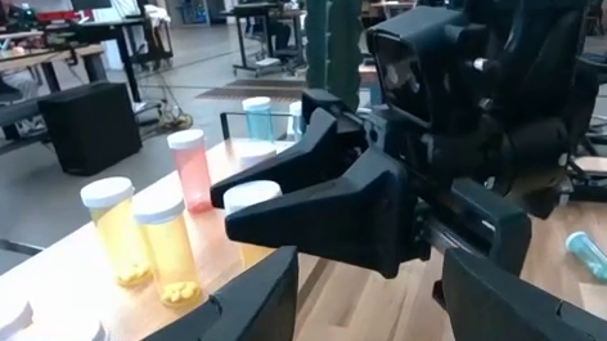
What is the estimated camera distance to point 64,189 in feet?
9.563

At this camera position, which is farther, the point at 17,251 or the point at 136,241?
the point at 17,251

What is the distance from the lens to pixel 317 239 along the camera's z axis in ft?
0.644

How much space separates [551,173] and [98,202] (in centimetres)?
23.9

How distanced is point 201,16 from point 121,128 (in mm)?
3197

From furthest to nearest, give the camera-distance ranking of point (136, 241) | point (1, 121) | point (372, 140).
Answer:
point (1, 121) > point (136, 241) > point (372, 140)

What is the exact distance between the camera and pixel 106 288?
253mm

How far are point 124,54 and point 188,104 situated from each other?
74.4cm

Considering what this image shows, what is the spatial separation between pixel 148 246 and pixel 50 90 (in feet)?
13.341

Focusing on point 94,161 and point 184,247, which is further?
point 94,161

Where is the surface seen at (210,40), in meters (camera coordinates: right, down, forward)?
(-1.258, -1.770, 5.945)

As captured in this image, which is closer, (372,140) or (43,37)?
(372,140)

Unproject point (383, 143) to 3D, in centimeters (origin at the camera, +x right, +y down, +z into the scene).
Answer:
(4.1, -1.4, 21.1)

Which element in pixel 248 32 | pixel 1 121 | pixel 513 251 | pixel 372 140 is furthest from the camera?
pixel 248 32

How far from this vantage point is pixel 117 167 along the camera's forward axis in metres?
3.189

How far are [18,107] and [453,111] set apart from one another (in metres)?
3.584

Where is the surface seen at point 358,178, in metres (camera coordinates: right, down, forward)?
(0.026, 0.004, 0.195)

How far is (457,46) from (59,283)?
0.264 metres

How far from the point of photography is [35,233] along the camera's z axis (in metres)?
2.395

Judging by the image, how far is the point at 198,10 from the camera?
5.951 meters

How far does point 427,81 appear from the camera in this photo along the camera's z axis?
0.625 ft

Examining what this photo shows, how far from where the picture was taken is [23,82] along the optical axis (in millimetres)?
3427

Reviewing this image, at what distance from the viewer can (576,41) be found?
18.2cm
